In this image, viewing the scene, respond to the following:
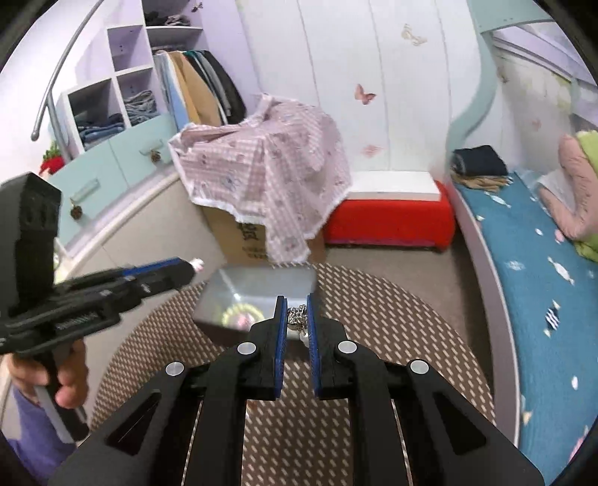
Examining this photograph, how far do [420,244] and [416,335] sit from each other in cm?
115.0

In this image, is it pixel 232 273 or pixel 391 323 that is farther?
pixel 232 273

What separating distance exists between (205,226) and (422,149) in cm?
133.9

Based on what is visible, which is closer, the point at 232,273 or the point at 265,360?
the point at 265,360

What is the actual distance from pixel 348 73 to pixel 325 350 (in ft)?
4.701

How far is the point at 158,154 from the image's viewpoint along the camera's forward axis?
2.742ft

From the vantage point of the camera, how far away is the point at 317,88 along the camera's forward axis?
44.41 inches

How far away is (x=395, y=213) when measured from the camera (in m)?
1.143

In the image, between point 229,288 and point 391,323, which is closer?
point 391,323

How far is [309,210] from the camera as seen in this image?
968mm

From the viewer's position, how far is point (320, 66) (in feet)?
3.375

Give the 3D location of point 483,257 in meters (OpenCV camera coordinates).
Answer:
(0.743, 0.035, 0.687)

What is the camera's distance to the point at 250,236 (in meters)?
1.046

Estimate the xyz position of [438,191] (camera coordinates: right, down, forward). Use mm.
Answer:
(769, -310, 1043)

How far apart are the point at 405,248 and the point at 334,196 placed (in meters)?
0.569

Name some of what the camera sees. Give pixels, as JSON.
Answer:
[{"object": "silver chain", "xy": [296, 320]}]

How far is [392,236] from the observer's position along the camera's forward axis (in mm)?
1245

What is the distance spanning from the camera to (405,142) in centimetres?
119.2
